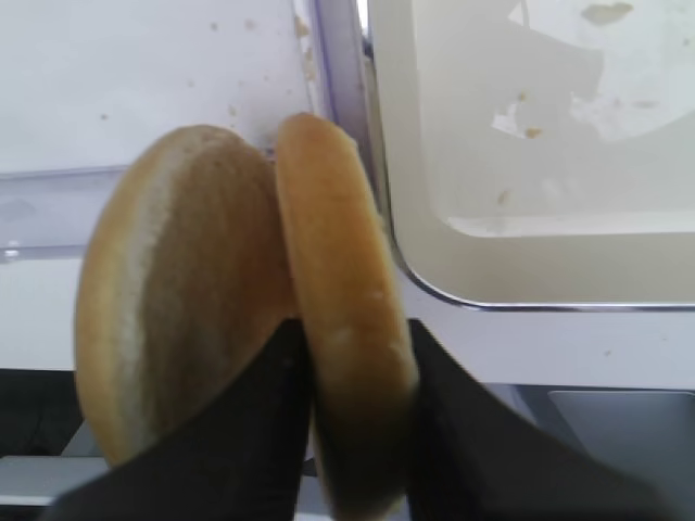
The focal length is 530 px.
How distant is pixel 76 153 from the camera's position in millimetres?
180

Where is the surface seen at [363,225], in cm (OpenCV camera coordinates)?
(0.2, -0.2, 8.8)

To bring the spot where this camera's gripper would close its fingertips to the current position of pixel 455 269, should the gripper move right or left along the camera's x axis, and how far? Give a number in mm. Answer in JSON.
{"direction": "right", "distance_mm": 32}

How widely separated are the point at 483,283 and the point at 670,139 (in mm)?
64

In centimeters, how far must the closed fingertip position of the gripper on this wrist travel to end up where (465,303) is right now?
5.0

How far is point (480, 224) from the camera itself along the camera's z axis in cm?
17.0

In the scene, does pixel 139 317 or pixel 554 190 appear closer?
pixel 139 317

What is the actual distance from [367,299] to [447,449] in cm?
2.5

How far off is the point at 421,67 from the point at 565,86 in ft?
0.13

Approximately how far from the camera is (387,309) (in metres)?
0.08

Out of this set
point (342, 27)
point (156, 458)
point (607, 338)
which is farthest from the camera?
point (607, 338)

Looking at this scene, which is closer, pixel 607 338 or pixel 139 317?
pixel 139 317

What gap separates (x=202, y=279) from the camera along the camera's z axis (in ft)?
0.37

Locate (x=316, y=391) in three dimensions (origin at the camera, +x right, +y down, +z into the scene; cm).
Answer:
(-0.5, 2.6, 8.8)

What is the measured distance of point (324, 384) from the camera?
85 mm

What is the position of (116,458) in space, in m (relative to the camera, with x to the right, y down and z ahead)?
(-0.041, 0.040, 0.096)

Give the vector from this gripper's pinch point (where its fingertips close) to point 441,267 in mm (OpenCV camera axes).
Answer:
(27, -18, 42)

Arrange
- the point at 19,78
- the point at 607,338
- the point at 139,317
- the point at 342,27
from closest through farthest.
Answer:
the point at 139,317, the point at 342,27, the point at 19,78, the point at 607,338

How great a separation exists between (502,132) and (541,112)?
0.038ft

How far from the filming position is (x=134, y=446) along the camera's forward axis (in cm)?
9.6

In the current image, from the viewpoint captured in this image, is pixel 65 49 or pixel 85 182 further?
pixel 85 182

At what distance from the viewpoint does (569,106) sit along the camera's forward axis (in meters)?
0.15

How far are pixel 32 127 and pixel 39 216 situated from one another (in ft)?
0.12

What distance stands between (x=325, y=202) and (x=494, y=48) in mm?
80

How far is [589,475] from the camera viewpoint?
6.0 cm

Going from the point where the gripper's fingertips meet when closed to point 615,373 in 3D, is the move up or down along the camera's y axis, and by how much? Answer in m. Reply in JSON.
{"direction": "down", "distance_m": 0.023}

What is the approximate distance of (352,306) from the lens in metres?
0.08
